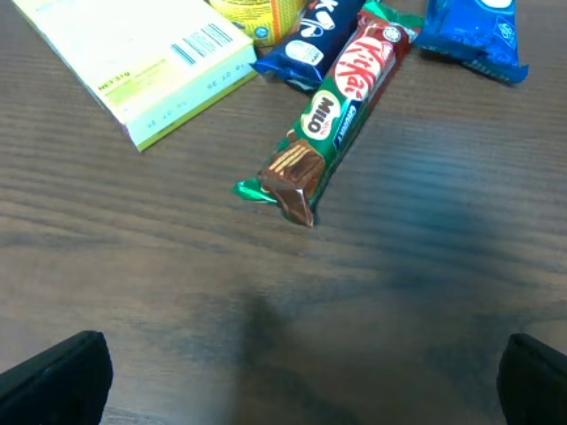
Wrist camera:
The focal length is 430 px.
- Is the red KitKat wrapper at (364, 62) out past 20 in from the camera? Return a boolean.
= False
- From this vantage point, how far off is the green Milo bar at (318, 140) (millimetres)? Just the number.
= 190
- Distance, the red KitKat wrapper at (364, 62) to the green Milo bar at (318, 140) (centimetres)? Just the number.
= 5.1
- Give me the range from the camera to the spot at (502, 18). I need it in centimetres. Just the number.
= 20.1
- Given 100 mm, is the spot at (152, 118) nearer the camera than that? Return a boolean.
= False
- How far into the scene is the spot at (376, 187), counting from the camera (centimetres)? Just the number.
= 20.0
